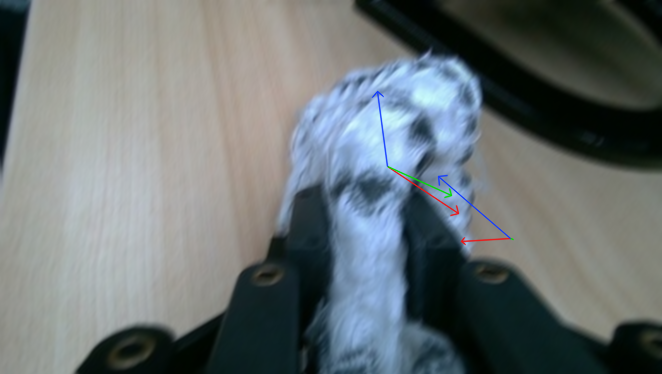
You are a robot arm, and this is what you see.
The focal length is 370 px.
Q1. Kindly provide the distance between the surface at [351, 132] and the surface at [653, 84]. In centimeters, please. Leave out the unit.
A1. 28.4

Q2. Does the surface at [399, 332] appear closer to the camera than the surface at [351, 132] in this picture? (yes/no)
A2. yes

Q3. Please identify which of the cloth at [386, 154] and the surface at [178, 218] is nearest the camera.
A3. cloth at [386, 154]

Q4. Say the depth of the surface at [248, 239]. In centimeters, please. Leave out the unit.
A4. 14.7

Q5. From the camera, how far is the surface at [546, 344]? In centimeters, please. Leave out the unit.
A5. 5.4

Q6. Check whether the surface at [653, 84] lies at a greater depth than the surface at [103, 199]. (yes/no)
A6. yes

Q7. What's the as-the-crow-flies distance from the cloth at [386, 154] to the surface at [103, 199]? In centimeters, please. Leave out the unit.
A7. 11.5

